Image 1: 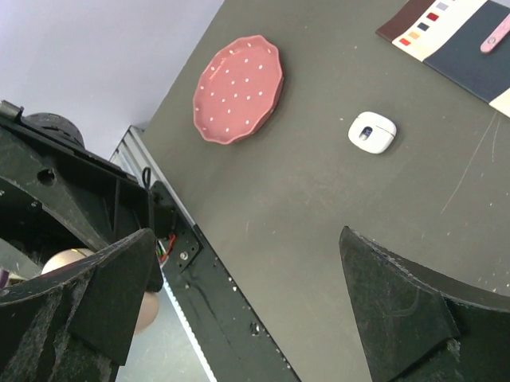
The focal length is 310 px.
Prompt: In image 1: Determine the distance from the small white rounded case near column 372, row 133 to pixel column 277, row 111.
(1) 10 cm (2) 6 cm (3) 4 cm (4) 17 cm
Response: 4

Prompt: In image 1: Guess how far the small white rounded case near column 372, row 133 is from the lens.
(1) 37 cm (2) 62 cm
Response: 1

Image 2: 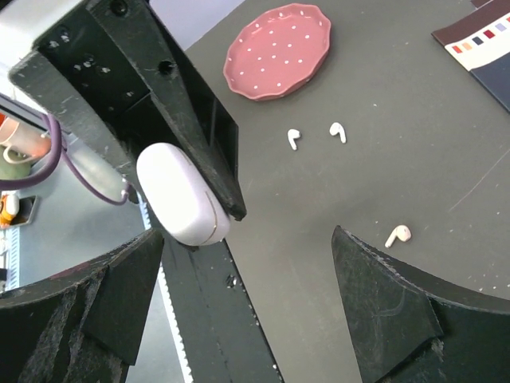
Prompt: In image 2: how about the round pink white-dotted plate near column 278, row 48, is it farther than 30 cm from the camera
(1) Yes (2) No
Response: 1

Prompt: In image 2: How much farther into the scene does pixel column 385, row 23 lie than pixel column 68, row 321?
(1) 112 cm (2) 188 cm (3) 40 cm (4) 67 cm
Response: 3

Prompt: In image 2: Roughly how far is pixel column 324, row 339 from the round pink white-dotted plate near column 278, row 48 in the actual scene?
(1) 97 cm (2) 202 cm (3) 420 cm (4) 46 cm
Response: 4

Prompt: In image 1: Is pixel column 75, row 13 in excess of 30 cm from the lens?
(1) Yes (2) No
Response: 1

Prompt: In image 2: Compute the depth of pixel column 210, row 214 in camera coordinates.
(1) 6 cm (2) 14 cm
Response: 2

